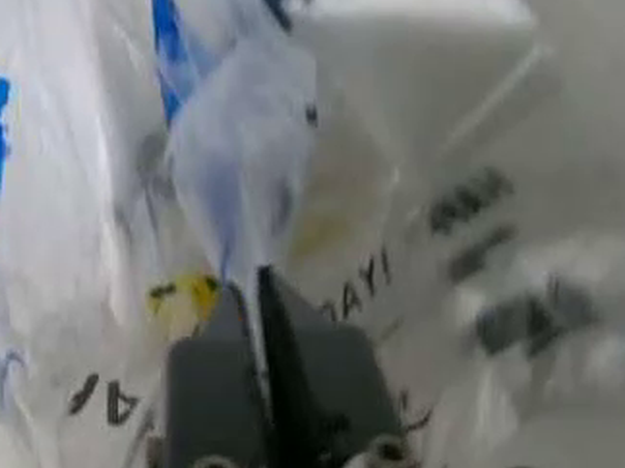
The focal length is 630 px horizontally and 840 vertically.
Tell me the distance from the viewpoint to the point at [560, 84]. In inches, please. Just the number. 15.1
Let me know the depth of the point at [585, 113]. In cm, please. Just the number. 38.9
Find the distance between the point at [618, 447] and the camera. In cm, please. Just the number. 46.7
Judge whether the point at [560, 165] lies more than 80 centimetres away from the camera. No.
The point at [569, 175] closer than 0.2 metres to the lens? No.
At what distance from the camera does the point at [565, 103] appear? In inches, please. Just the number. 15.2
